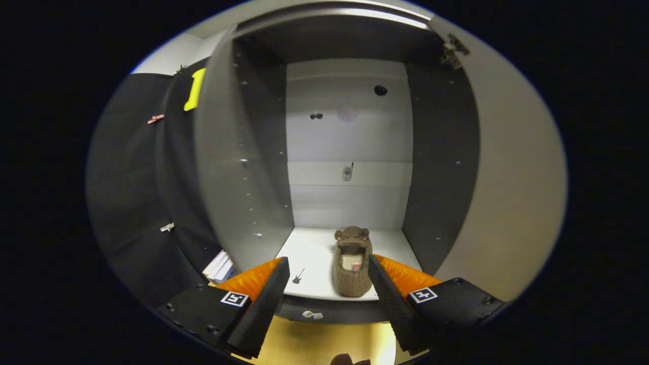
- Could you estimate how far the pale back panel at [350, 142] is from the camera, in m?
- Estimated at 0.429 m.
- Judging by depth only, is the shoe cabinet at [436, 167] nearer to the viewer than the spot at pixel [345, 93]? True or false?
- true
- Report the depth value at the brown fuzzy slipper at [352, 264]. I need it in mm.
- 330 mm or so.
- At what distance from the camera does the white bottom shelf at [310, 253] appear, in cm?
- Somewhere near 39.1 cm.
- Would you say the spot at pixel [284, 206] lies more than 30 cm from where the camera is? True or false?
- true
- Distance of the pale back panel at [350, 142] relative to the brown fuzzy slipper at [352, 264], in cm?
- Roughly 35.0 cm.
